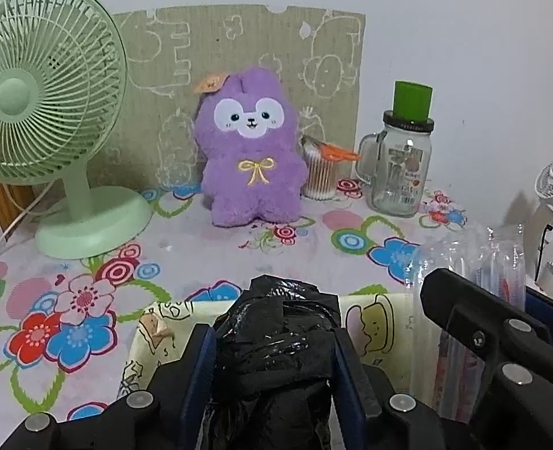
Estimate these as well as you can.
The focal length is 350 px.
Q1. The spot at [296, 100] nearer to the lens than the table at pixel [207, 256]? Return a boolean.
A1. False

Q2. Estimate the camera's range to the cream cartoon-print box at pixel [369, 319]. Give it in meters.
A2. Roughly 0.193 meters

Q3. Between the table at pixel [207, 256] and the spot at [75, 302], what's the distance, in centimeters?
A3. Roughly 15.7 centimeters

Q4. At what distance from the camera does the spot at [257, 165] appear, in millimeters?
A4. Roughly 422 millimeters

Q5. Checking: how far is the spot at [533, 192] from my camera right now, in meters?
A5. Roughly 0.696 meters

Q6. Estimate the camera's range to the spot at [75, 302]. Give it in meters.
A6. Roughly 0.310 meters

